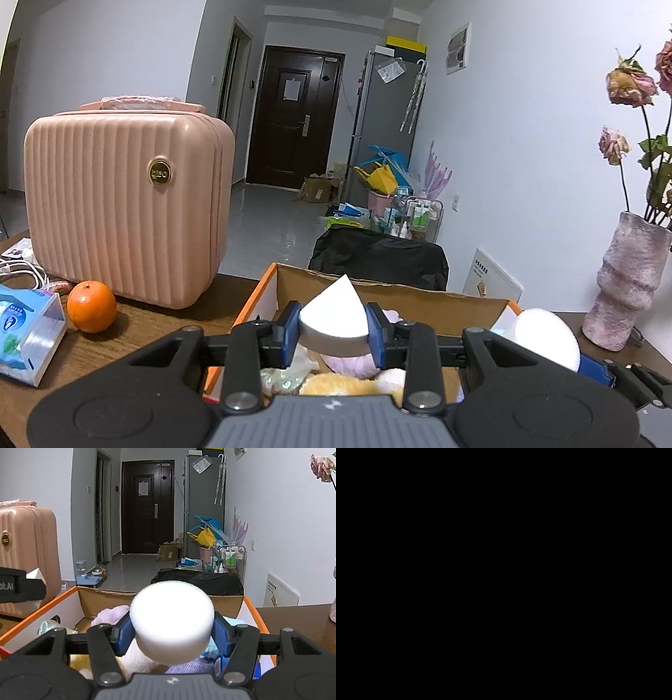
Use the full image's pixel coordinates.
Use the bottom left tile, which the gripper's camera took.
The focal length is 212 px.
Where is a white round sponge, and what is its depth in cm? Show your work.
Location: (172, 621)
Opposite edges: (135, 632), (214, 612)
Span in the image = sqrt((214 - 135)^2 + (632 - 612)^2) = 81 px
True span: about 4.9 cm
Distance from the camera = focal length * true span / span in the image = 212 * 4.9 / 81 = 12.8 cm
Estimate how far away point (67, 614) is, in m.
0.35
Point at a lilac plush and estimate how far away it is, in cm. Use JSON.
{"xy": [111, 614], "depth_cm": 26.8}
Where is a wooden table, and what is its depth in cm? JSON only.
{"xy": [300, 619], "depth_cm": 39.6}
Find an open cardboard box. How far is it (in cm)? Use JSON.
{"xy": [65, 606], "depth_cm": 34.5}
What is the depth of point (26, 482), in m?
2.26
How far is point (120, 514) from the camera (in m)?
4.59
